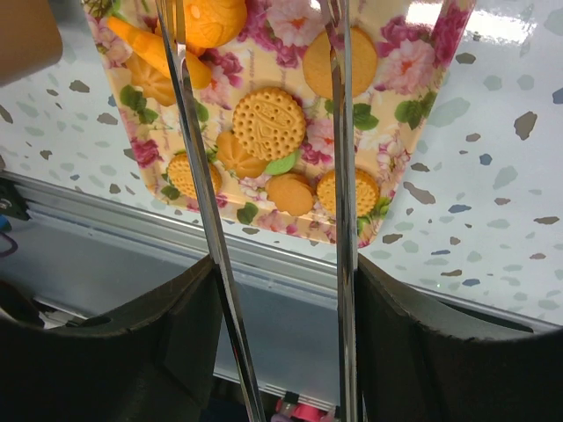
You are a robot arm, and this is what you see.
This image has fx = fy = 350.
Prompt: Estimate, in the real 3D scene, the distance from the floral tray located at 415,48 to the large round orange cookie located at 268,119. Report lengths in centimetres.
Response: around 9.5 cm

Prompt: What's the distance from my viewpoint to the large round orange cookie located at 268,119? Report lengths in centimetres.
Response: around 22.5 cm

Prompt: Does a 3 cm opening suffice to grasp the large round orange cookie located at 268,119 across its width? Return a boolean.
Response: false

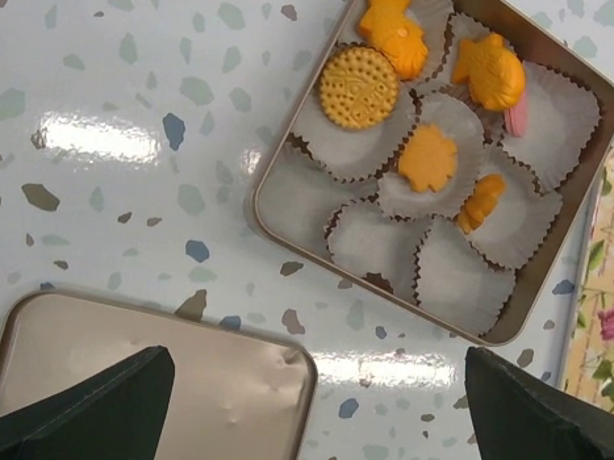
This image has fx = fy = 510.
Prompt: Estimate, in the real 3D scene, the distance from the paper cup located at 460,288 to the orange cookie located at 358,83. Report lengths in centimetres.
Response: around 15.5 cm

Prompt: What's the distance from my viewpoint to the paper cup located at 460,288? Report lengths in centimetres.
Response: around 36.1 cm

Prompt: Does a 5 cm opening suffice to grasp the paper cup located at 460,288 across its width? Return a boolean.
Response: false

